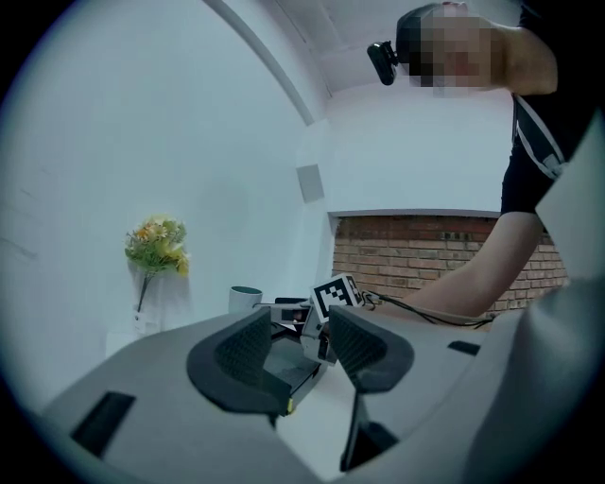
[INFO] farther from lens, the cup at 245,299 or pixel 332,244: Pixel 332,244.
[INFO] pixel 410,130 camera range: 0.713 m.
[INFO] closer to camera (pixel 233,180 vs pixel 200,240): Pixel 200,240.
[INFO] estimated depth of pixel 337,150: 0.966 m.
